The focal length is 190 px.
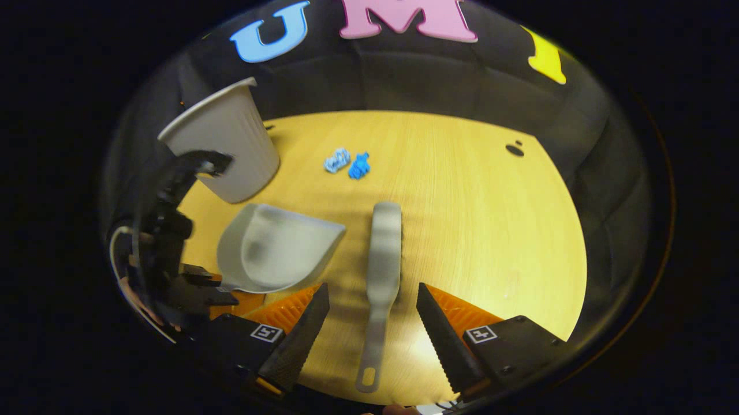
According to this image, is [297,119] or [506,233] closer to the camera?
[506,233]

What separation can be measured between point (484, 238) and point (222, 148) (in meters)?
0.48

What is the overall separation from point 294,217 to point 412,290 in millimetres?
227

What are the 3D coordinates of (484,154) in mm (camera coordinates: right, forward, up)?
(261, 345, 152)

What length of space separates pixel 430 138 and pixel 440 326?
43.2cm

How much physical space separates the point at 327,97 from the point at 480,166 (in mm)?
510

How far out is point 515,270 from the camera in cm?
19.8

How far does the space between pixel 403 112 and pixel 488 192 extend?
15.14 inches

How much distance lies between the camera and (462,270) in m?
0.22

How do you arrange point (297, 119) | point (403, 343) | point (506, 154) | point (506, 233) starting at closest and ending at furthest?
point (403, 343), point (506, 233), point (506, 154), point (297, 119)

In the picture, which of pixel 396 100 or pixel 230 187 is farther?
pixel 396 100

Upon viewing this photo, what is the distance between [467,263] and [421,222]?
97 mm

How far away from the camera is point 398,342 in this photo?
17.2 cm

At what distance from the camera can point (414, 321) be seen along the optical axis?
0.19 metres

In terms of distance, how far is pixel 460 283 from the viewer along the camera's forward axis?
206 millimetres

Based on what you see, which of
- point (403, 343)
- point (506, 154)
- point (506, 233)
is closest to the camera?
point (403, 343)

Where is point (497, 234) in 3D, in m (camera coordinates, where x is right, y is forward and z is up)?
(0.199, 0.236, -0.039)

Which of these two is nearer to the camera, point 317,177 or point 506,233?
point 506,233

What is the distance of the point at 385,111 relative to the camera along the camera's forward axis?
0.50 m

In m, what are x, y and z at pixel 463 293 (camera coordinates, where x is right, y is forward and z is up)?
(0.122, 0.197, -0.120)

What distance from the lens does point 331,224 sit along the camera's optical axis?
0.28 metres

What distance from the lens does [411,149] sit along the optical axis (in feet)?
1.24

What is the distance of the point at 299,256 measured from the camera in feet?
0.85
